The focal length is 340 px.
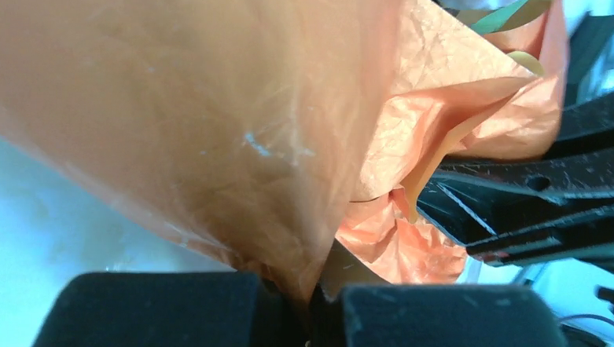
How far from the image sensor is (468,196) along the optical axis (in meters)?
0.192

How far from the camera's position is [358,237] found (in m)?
0.173

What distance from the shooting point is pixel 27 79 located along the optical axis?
0.307 feet

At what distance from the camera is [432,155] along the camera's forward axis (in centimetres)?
15.6

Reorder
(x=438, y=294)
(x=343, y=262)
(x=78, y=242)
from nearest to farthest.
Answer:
(x=438, y=294) < (x=343, y=262) < (x=78, y=242)

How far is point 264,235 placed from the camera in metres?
0.091

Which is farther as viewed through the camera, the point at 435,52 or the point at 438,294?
the point at 435,52

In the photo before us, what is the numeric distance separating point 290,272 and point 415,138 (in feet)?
0.302

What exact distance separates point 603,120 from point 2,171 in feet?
0.773

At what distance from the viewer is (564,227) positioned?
0.175 m

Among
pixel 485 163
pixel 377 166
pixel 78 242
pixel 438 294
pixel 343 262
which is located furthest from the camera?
pixel 485 163

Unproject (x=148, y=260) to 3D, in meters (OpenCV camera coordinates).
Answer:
(-0.064, 0.035, 0.137)

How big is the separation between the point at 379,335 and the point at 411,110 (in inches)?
4.83

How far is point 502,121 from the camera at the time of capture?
154 millimetres

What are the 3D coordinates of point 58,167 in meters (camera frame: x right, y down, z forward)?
(-0.079, -0.002, 0.106)

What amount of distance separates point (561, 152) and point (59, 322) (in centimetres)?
20.1

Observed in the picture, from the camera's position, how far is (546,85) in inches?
5.58

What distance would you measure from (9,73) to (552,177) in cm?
20.9

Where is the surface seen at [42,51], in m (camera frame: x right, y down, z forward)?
(-0.073, -0.034, 0.092)

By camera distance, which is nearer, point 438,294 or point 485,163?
point 438,294

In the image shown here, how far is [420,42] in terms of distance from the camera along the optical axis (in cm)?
12.7

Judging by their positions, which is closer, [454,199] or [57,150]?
[57,150]
